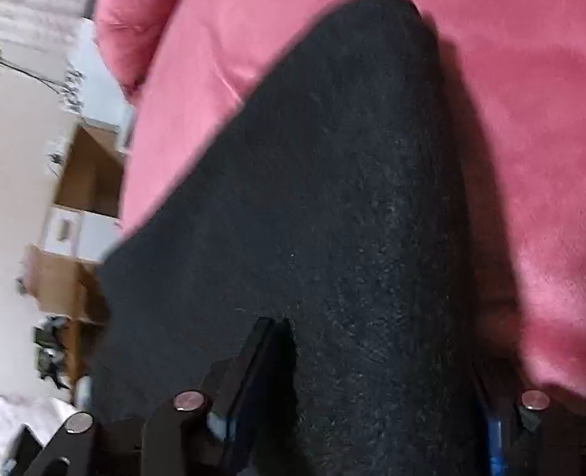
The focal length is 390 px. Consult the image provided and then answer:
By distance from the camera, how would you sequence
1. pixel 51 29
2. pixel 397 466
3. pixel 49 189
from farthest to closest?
pixel 49 189 → pixel 51 29 → pixel 397 466

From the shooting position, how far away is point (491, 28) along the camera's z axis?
9.1 centimetres

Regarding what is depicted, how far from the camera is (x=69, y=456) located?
6.0 centimetres

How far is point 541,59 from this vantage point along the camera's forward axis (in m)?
0.076

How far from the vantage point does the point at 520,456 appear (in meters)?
0.056

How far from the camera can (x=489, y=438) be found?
64 mm

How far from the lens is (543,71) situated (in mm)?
76

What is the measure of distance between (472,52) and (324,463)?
0.405ft

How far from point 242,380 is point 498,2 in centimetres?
12.8

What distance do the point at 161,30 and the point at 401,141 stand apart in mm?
1195

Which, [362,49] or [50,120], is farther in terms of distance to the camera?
[50,120]

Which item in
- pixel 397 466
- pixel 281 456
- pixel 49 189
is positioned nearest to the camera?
pixel 397 466

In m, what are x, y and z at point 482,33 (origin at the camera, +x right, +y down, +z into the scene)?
(0.055, -0.062, 0.094)

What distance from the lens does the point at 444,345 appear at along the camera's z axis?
8.0 centimetres

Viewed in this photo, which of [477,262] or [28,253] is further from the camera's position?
[28,253]

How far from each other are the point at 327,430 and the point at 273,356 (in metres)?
0.027

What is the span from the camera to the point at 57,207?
1.580m

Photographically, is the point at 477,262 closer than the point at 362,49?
Yes

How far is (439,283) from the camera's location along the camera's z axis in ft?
0.279

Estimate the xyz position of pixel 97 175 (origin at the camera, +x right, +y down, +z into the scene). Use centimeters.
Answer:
(-113.1, -33.2, 200.0)

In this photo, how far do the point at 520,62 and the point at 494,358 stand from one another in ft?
0.257

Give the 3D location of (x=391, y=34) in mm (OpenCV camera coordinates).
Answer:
(31, -68, 114)

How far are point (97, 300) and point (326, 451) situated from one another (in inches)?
65.83
